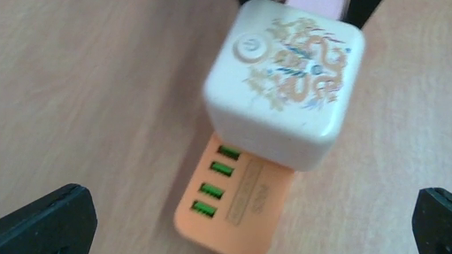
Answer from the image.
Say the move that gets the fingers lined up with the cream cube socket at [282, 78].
1.0 centimetres right, 1.5 centimetres up
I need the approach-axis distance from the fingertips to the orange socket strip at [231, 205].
5.7 centimetres
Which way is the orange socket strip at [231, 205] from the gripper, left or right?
Left
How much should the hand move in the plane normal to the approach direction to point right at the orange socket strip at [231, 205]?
1.2 centimetres left, 5.8 centimetres down
